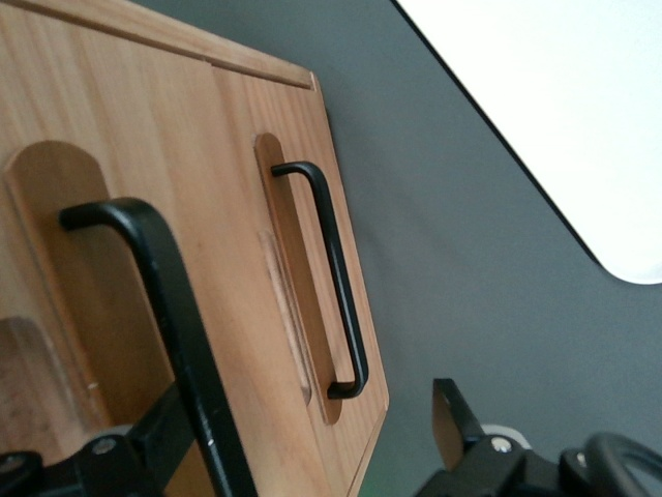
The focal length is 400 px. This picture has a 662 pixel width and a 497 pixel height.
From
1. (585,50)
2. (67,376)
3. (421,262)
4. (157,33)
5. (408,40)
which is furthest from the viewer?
(421,262)

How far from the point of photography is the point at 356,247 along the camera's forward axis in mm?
393

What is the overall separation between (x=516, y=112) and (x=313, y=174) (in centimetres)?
17.5

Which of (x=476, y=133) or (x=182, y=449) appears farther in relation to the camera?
(x=476, y=133)

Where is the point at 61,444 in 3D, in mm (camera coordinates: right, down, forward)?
(-82, 59, 118)

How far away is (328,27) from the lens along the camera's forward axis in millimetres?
345

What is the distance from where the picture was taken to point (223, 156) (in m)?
0.214

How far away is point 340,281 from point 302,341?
0.048 metres

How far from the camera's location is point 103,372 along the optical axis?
0.128 metres

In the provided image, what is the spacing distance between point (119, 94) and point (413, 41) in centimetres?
25.2

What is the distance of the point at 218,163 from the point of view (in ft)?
0.686

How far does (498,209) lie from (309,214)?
0.163 metres

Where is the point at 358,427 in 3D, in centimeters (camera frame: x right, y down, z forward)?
(1.9, 15.2, 33.9)

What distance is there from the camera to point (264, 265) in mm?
236

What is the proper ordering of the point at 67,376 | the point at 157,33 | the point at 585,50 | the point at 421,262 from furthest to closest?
the point at 421,262
the point at 585,50
the point at 157,33
the point at 67,376

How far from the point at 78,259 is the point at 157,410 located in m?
0.054

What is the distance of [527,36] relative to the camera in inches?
11.62

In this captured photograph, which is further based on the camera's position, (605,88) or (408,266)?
(408,266)

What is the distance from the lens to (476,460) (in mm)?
90

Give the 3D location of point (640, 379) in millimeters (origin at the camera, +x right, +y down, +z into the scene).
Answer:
(259, 111, 335)

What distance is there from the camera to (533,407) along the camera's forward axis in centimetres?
37.5

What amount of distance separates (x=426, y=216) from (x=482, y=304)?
9.6cm

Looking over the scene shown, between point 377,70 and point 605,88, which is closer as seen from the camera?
point 605,88
